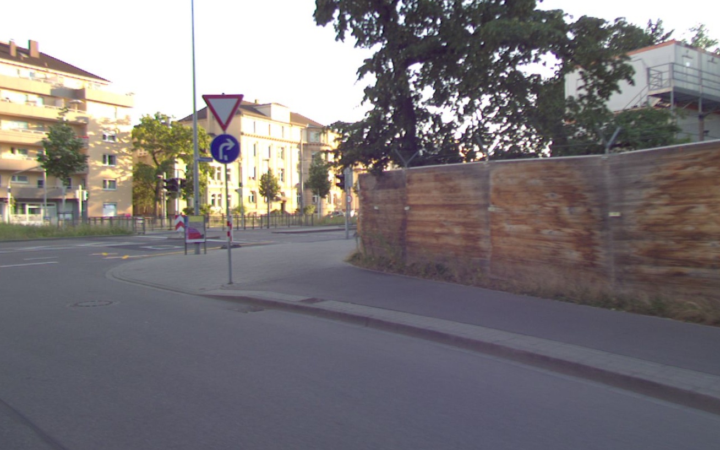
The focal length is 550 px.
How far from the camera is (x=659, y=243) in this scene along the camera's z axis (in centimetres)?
715

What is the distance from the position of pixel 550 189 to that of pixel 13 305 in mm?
8806

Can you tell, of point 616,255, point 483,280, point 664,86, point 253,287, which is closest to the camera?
point 616,255

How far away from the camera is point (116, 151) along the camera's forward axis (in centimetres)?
6634

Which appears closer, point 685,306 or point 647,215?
point 685,306

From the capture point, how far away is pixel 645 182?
7211mm

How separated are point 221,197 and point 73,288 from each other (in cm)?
7134

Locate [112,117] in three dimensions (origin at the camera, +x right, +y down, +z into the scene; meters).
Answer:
(-29.42, -12.46, 66.41)

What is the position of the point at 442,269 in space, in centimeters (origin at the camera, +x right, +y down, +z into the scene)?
(163, 84, 1075)

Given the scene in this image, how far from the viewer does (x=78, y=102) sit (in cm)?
6333

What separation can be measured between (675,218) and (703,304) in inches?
43.1

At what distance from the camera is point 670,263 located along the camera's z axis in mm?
7029

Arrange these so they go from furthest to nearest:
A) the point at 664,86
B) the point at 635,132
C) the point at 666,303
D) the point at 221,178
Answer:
the point at 221,178
the point at 664,86
the point at 635,132
the point at 666,303

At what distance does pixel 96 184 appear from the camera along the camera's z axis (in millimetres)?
64198

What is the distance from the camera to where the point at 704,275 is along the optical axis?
666 cm

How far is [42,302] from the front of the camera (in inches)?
372

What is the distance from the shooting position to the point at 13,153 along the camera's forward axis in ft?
191

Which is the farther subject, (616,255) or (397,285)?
(397,285)

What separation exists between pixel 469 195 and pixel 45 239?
23391 mm

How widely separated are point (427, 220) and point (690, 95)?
18.9 meters

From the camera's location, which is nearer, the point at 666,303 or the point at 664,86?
the point at 666,303

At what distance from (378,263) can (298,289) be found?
2.97 metres

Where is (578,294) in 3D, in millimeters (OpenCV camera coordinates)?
(3220, 998, 7974)
